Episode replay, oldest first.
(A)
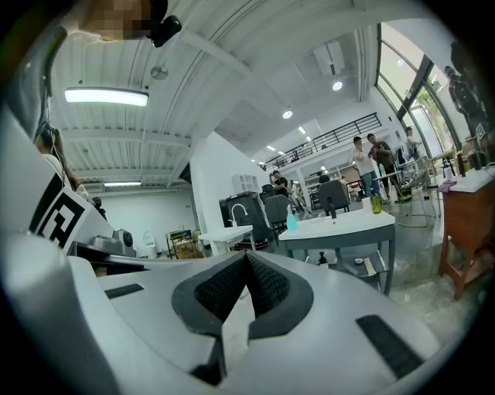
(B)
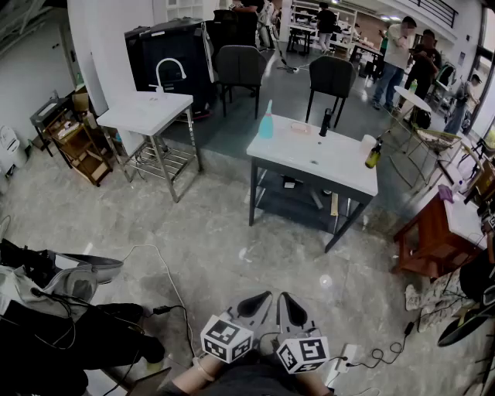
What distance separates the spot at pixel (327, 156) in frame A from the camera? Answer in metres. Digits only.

5.10

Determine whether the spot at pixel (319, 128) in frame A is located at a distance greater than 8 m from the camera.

No.

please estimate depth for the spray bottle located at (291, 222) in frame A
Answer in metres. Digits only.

0.87

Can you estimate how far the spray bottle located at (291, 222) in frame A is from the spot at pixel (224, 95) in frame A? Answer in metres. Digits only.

1.96

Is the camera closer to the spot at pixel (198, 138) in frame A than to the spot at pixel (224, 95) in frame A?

No.

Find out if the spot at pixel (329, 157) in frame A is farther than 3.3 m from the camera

Yes.

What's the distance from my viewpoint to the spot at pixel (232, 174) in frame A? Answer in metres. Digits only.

3.72

